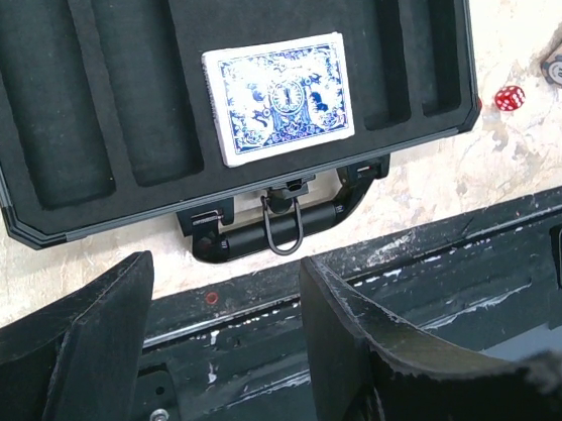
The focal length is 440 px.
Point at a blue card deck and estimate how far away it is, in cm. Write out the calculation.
Location: (275, 82)
Opposite edges: (271, 43), (288, 151)
Size in the image = sqrt((288 - 271)^2 + (151 - 43)^2) = 109 px
True size: about 6.5 cm
Distance = focal length * true size / size in the image = 440 * 6.5 / 109 = 26.2 cm
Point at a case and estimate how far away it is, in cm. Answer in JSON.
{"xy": [83, 23], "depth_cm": 22.6}
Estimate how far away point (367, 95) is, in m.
0.32
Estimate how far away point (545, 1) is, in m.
0.42
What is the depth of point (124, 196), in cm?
24.4
